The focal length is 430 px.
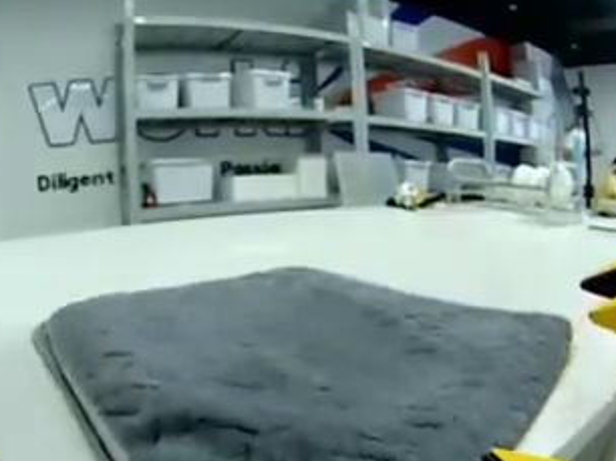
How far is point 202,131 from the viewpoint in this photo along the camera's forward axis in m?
2.94

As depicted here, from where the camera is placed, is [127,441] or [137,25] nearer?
[127,441]

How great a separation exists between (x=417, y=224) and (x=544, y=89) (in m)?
4.63

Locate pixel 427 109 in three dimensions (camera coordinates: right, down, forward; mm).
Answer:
(994, -984, 3304)

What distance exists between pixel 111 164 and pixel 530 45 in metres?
4.96

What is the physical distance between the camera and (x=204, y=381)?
226 millimetres

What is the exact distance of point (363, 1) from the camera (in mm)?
2900

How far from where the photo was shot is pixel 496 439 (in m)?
0.17

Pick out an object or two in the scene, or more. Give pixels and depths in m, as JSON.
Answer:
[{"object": "grey towel", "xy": [311, 393], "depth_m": 0.219}, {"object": "shelving rack", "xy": [268, 111], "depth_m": 2.520}]

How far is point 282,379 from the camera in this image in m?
0.23

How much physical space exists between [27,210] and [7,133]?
1.779 ft

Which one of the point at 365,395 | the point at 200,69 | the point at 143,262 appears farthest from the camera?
the point at 200,69

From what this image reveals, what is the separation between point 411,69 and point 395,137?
25.77 inches

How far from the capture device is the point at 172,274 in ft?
1.79

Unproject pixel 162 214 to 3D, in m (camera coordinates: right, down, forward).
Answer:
(-0.841, -0.102, 2.377)

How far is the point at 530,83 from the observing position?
447.0cm

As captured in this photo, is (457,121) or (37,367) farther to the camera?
(457,121)

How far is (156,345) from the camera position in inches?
10.74
